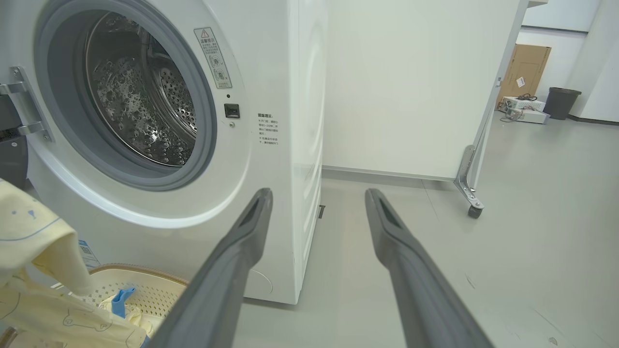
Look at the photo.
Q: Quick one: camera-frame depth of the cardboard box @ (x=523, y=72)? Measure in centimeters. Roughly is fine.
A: Depth: 224 centimeters.
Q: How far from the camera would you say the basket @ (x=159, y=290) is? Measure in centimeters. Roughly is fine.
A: The depth is 49 centimeters.
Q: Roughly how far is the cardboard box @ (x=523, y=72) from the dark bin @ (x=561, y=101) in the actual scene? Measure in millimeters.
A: roughly 439 millimeters
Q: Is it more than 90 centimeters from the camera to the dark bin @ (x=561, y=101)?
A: Yes
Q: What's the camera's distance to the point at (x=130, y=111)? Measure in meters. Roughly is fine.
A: It's about 0.63 meters away.
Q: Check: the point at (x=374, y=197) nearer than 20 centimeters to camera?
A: Yes
